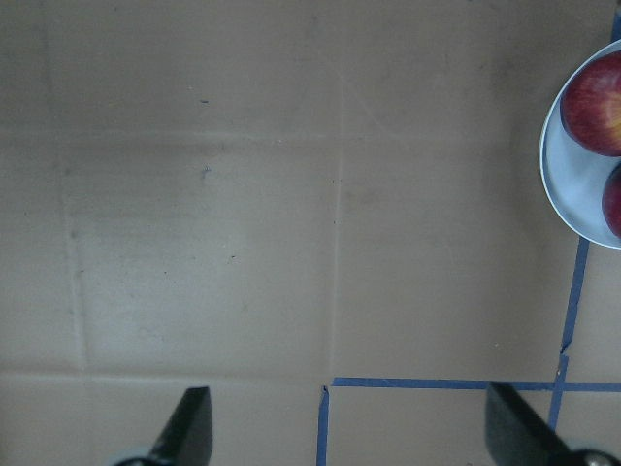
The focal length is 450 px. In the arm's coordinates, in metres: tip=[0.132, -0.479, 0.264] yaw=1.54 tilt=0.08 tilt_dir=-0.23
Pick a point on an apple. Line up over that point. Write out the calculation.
Apple: pixel (592, 97)
Spot straight below the gripper: (330, 246)
Gap right in the image ~ 0.195 m
Gap up in the image ~ 0.124 m
Image right, in the arm's axes = (cos(yaw), sin(yaw)) = (cos(1.54), sin(1.54)) = (0.031, 1.000)
Image up, in the arm's axes = (-sin(yaw), cos(yaw)) = (-1.000, 0.031)
Move = gap right * image right + gap up * image up = 0.195 * (0.031, 1.000) + 0.124 * (-1.000, 0.031) = (-0.118, 0.199) m
New position = tip + move = (0.132, -0.479) + (-0.118, 0.199) = (0.014, -0.280) m
Length of the move = sqrt((-0.118)**2 + 0.199**2) = 0.231 m
Lined up already (within 0.02 m)? 0.231 >= 0.02, so no
